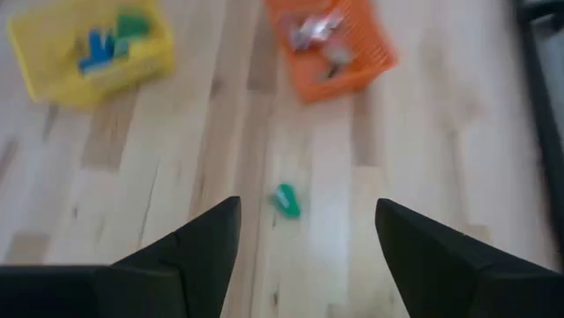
When pixel (460, 280) and pixel (38, 261) are compared by camera distance, the farther is pixel (38, 261).
Between pixel (508, 259) and pixel (204, 85), the one that lies farther from the camera is pixel (204, 85).
In the depth comparison of pixel (208, 292) and pixel (251, 174), the closer one is pixel (208, 292).
The range from the camera to pixel (392, 174) is 13 inches.
A straight line from pixel (508, 259) to pixel (38, 261) would be 15 inches long.
